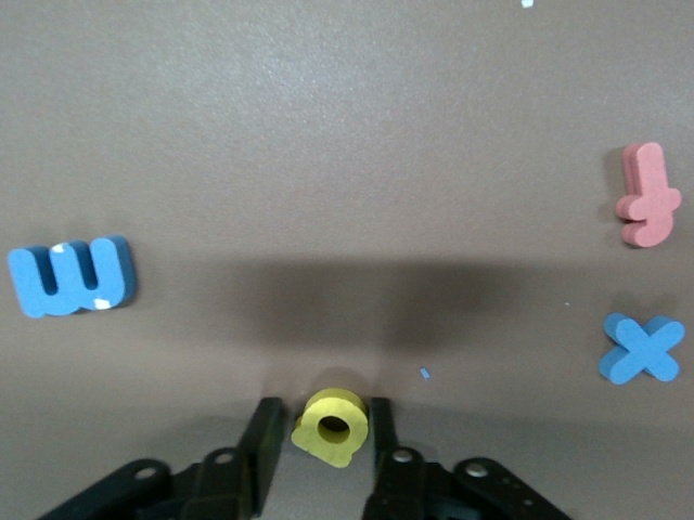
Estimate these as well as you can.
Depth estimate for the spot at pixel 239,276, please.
145 mm
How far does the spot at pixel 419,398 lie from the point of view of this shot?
153 mm
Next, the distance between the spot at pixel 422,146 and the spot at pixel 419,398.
89 mm
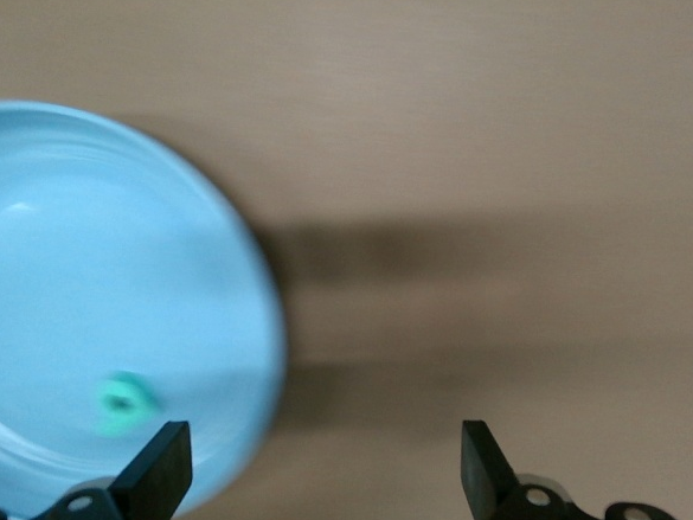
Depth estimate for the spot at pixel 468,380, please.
222 mm
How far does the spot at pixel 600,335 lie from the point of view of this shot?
215 mm
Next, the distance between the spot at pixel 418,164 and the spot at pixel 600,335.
119 mm
